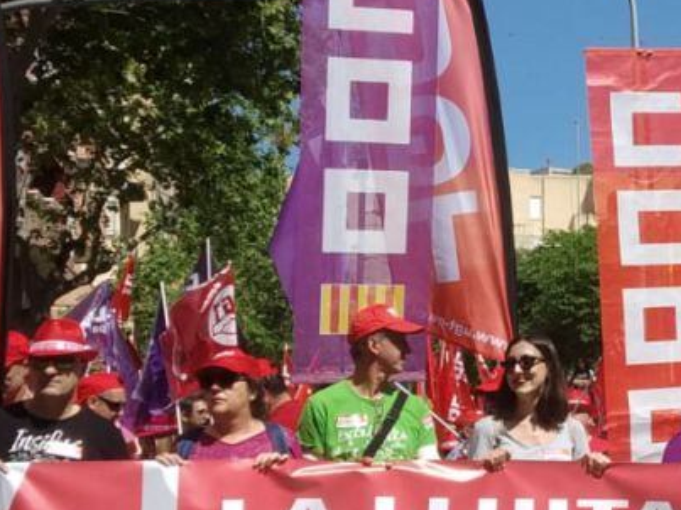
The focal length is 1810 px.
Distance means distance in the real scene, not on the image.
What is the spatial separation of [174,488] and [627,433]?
2882 mm

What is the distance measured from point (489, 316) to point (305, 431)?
1.69 meters

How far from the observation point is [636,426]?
27.5 feet

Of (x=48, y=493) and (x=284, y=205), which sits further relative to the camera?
(x=284, y=205)

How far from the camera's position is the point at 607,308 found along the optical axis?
28.1 feet

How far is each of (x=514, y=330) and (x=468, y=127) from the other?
99 cm

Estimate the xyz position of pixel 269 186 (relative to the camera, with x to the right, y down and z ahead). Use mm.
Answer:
(-1188, -1164, 31052)

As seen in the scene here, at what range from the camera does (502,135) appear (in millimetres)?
8478

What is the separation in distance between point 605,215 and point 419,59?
4.33 feet

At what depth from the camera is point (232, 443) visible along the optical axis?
6792 millimetres

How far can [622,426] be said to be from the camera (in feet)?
27.5

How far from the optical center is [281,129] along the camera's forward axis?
2327 cm

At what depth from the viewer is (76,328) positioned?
6.76 meters

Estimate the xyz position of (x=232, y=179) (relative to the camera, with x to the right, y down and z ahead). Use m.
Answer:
(-1.38, -0.97, 23.71)

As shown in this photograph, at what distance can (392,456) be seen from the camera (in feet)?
21.9

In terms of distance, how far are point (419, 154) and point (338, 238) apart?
0.52 meters

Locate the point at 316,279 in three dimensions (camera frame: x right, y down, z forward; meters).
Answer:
(-0.10, 0.10, 7.58)

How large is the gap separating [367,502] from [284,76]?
15.7 m

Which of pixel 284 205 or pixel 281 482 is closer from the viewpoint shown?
pixel 281 482

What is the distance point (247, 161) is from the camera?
23.6 meters
